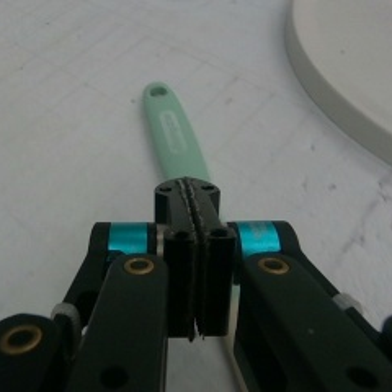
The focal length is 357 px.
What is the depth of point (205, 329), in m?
0.079
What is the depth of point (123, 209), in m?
0.138
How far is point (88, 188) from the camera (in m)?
0.145
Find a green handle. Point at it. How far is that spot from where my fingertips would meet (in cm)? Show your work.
Where the fingertips would meet: pixel (175, 215), depth ~ 11.2 cm
Green handle: pixel (172, 136), depth ~ 15.0 cm
Ahead = object depth - fingertip depth = 15.0 - 11.2 = 3.8 cm
Right of the fingertips ~ 0.2 cm
Down from the fingertips ~ -3.1 cm
Total distance = sqrt(ahead**2 + right**2 + down**2) = sqrt(3.8**2 + 0.2**2 + (-3.1)**2) = 4.9 cm
